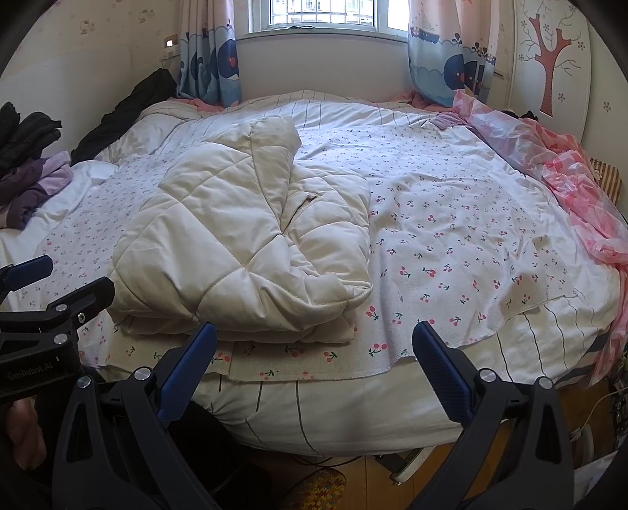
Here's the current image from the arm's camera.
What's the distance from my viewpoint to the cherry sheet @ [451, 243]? 31.7 centimetres
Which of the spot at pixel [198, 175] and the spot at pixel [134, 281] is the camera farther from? The spot at pixel [198, 175]
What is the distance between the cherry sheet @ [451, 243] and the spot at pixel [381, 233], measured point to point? 11.0 centimetres
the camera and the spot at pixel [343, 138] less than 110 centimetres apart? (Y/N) Y
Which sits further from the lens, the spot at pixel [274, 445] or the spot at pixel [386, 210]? The spot at pixel [386, 210]
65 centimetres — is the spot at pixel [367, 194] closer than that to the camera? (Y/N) Y
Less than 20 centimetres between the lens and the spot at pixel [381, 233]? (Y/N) N
